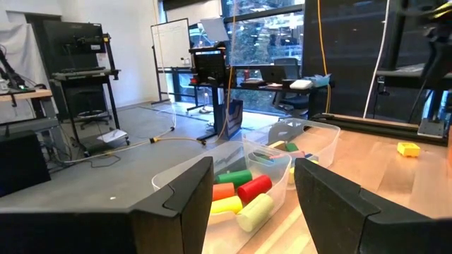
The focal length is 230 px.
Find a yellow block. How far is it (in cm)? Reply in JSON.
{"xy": [253, 215], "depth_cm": 32.1}
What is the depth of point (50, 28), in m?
2.196
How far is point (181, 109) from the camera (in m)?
4.585
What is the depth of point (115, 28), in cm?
416.3
